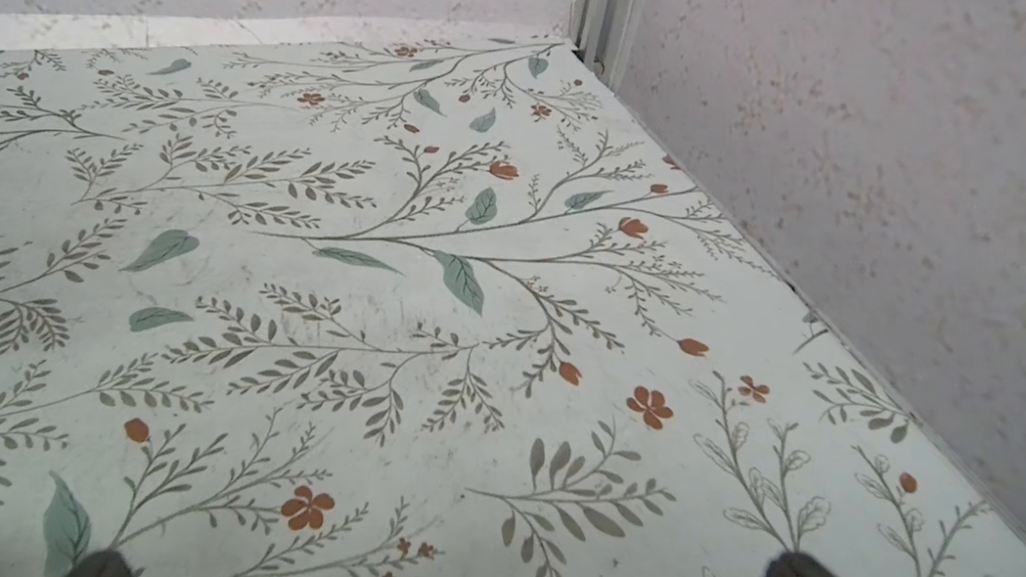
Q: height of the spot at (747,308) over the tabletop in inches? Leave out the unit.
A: 0.0
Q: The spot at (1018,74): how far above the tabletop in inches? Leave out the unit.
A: 3.8
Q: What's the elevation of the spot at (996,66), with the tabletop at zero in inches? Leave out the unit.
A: 3.8
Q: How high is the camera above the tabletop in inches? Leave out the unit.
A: 7.5
